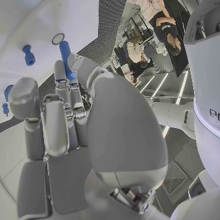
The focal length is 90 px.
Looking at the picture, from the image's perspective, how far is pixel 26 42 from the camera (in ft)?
0.213

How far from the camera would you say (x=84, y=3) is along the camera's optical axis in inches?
3.36

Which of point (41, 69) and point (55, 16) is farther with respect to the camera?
point (41, 69)

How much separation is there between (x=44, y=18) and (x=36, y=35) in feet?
0.076

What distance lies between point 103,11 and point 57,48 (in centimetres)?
10.8

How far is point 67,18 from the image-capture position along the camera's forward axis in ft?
0.289

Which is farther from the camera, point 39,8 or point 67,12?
point 67,12

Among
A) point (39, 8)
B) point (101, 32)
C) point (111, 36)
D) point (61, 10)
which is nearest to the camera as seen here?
point (39, 8)

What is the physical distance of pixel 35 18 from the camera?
51 mm

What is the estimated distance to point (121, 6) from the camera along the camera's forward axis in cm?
14.5

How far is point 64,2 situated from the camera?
2.52 inches

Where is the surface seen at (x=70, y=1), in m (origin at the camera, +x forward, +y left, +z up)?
(0.067, 0.044, 0.105)

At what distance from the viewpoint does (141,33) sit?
5.776 ft

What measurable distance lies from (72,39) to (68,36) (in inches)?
0.54

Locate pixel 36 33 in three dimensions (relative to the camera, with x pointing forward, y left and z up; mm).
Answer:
(68, 90, 75)

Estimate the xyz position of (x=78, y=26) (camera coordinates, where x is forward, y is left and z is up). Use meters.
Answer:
(0.120, 0.052, 0.115)

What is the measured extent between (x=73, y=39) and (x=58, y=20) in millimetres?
60

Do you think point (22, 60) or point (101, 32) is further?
point (101, 32)

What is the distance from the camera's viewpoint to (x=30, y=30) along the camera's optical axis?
0.189ft

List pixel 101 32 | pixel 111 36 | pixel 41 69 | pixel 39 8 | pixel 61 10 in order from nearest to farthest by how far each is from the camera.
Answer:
pixel 39 8, pixel 61 10, pixel 41 69, pixel 101 32, pixel 111 36

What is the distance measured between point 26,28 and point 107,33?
0.234m

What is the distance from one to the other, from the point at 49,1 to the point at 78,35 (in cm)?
9.9

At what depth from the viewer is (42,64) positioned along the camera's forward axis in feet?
0.432
